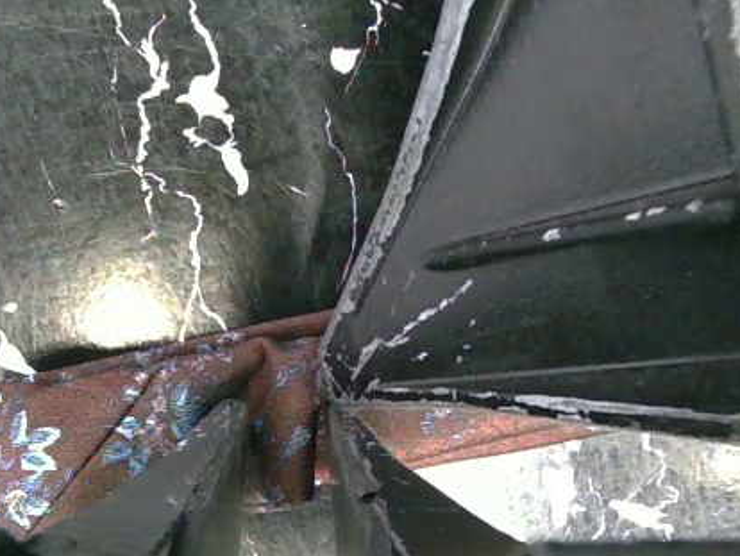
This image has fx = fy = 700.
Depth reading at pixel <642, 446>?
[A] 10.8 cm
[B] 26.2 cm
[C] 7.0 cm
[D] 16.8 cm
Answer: D
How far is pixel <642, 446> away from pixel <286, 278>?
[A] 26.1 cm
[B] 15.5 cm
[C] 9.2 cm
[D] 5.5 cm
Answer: C
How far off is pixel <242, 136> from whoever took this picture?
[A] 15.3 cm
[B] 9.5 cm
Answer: A
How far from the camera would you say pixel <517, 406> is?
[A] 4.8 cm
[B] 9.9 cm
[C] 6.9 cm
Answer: B
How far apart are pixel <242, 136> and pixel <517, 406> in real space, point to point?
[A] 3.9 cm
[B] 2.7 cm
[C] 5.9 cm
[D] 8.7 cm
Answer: D
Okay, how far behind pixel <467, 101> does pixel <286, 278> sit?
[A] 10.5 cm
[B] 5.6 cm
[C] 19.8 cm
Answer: B
